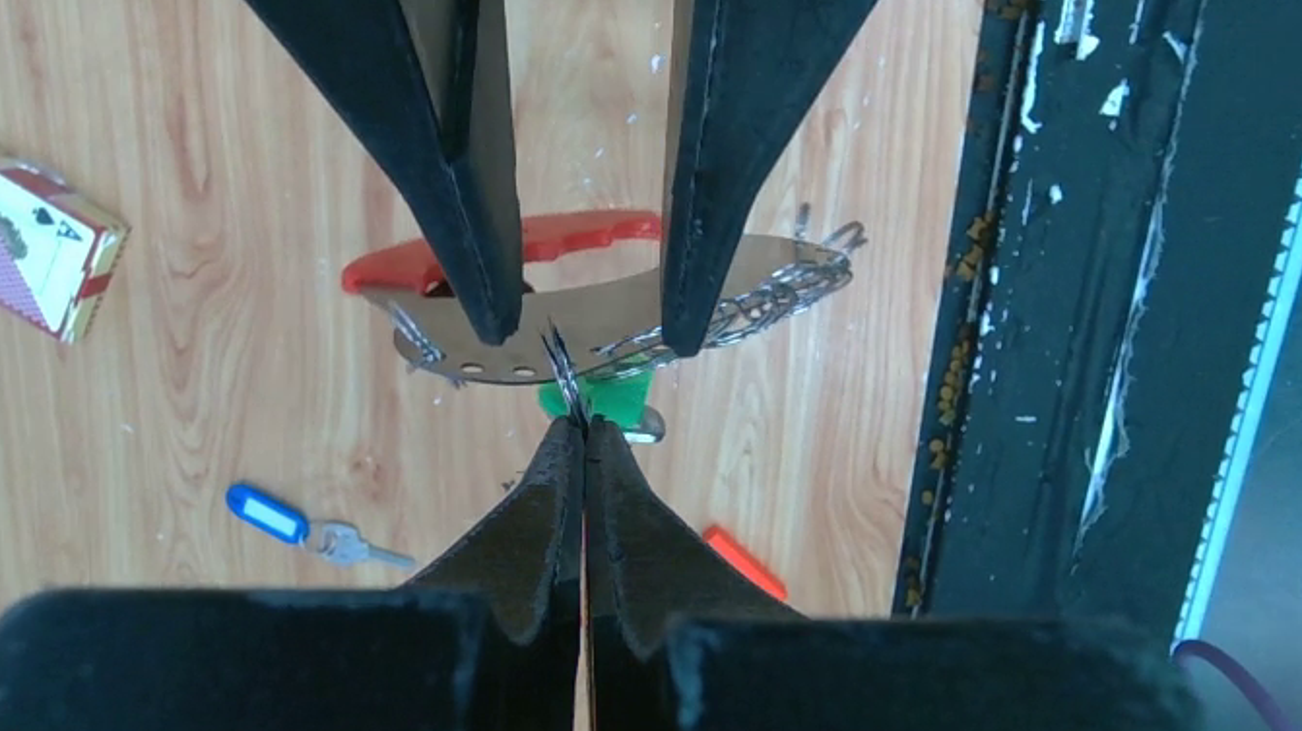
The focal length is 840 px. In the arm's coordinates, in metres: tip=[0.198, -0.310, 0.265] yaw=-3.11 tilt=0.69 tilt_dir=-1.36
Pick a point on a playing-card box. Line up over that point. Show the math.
Playing-card box: pixel (10, 229)
Going straight down, the gripper lands at: (666, 257)
Offset right in the image ~ -0.318 m
Offset up in the image ~ 0.007 m
Image right, in the arm's axes = (cos(yaw), sin(yaw)) = (cos(-3.11), sin(-3.11)) = (-1.000, -0.032)
Image up, in the arm's axes = (-sin(yaw), cos(yaw)) = (0.032, -1.000)
Move = offset right * image right + offset up * image up = -0.318 * (-1.000, -0.032) + 0.007 * (0.032, -1.000) = (0.318, 0.003) m
Goal = tip + move = (0.198, -0.310) + (0.318, 0.003) = (0.516, -0.307) m
Distance to move = sqrt(0.318**2 + 0.003**2) = 0.318 m
Lined up before the move (within 0.02 m)? 0.318 >= 0.02, so no
